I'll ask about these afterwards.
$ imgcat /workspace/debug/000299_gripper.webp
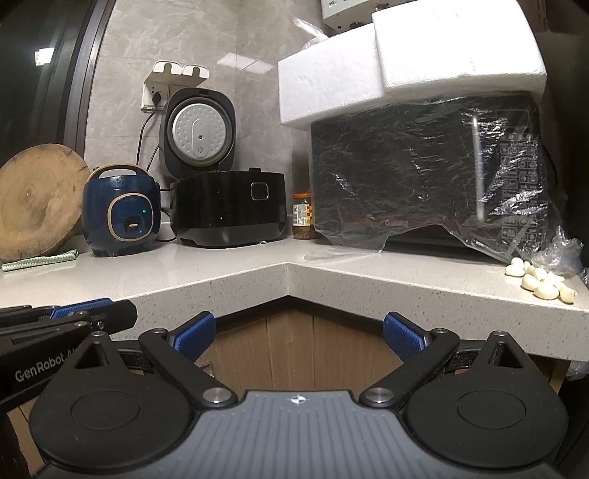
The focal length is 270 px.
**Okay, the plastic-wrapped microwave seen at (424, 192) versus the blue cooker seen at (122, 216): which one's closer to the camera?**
The plastic-wrapped microwave.

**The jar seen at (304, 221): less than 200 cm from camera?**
Yes.

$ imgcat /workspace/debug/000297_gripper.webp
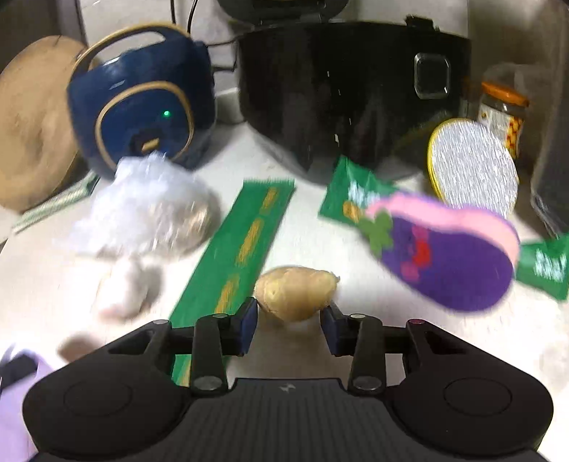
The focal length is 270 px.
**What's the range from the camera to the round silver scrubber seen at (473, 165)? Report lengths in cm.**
About 19.7 cm.

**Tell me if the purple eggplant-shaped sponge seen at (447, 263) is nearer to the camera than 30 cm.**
Yes.

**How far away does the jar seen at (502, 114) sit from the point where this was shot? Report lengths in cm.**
About 21.2 cm.

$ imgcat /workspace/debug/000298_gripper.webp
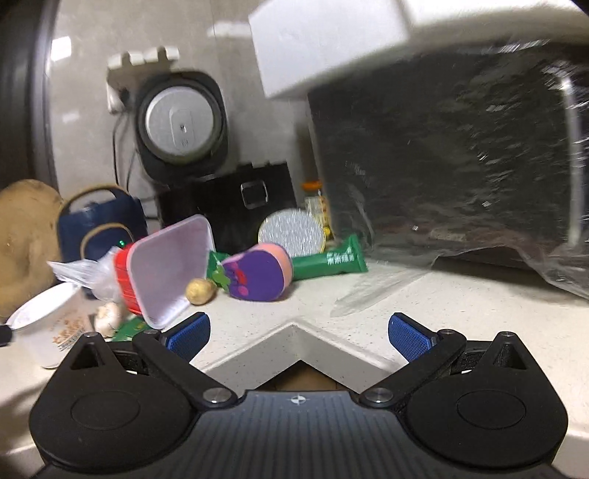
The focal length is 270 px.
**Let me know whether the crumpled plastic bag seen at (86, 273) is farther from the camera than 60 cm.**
No.

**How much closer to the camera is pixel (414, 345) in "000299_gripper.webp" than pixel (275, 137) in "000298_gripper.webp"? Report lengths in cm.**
56.6 cm.

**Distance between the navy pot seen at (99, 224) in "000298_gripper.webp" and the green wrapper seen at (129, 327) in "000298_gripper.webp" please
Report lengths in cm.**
About 23.8 cm.

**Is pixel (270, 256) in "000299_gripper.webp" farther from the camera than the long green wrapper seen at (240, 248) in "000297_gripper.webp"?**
Yes.

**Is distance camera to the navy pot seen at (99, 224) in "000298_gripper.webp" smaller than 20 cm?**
No.

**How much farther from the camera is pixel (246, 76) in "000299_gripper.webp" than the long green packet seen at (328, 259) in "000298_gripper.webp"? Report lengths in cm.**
50.4 cm.

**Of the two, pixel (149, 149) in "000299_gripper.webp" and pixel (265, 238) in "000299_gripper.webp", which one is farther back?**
Pixel (149, 149) in "000299_gripper.webp".

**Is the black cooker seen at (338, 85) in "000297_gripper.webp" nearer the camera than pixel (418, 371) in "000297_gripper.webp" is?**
No.

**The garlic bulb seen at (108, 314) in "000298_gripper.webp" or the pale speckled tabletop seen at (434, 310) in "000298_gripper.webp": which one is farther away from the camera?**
The garlic bulb.

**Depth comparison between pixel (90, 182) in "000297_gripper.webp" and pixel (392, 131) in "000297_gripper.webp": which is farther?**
Pixel (90, 182) in "000297_gripper.webp".

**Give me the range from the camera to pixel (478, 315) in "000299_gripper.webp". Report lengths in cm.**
About 22.6 cm.

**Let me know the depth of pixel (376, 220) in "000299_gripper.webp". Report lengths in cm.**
About 47.5 cm.

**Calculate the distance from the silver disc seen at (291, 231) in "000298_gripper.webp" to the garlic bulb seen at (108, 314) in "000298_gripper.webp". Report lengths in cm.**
About 31.1 cm.

